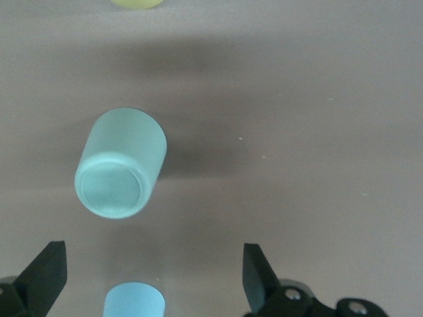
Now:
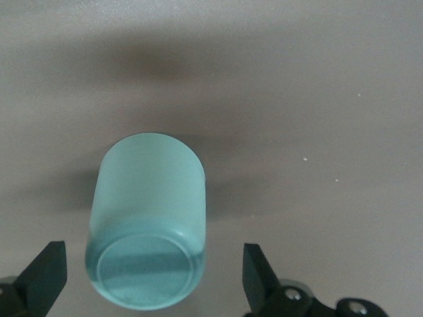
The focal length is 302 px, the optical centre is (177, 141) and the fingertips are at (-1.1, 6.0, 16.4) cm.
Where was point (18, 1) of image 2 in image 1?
[45, 8]
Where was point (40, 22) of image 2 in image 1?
[58, 23]
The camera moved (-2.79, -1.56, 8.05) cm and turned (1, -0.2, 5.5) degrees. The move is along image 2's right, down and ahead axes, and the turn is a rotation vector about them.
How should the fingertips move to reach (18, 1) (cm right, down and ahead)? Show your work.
In image 1: (45, 8)
Lens distortion: small
Corrected for the turn = (45, 8) rotated by (-1, 0.2, -5.5) degrees = (35, 27)
Disparity in y = 27 - 1 = 26 px
Pixels from centre = 27 - 141 = -114 px
Depth = (focal length × move down - pixels from centre × move ahead) / disparity = (302 × (-1.56) - (-114) × 8.05) / 26 = (-471.12 - (-917.7)) / 26 = 446.58 / 26 = 17.2 cm
Right of the camera = (x - centre x) × depth / focal length = (18 - 177) × 17.2 / 302 = -9.1 cm
Down from the camera = (y - centre y) × depth / focal length = (1 - 141) × 17.2 / 302 = -8.0 cm
From the fingertips = (right, down, depth) - fingertips = (-9.1, -8.0, 17.2) - (-1.1, 6.0, 16.4) = (-8.0, -14.0, 0.8) cm
Between the fingers? no
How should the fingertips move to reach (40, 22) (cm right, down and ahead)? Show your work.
In image 1: (58, 23)
Lens distortion: small
Corrected for the turn = (58, 23) rotated by (-1, 0.2, -5.5) degrees = (50, 41)
Disparity in y = 41 - 22 = 19 px
Pixels from centre = 41 - 141 = -100 px
Depth = (focal length × move down - pixels from centre × move ahead) / disparity = (302 × (-1.56) - (-100) × 8.05) / 19 = (-471.12 - (-805)) / 19 = 333.88 / 19 = 17.6 cm
Right of the camera = (x - centre x) × depth / focal length = (40 - 177) × 17.6 / 302 = -8.0 cm
Down from the camera = (y - centre y) × depth / focal length = (22 - 141) × 17.6 / 302 = -6.9 cm
From the fingertips = (right, down, depth) - fingertips = (-8.0, -6.9, 17.6) - (-1.1, 6.0, 16.4) = (-6.9, -12.9, 1.2) cm
Between the fingers? no
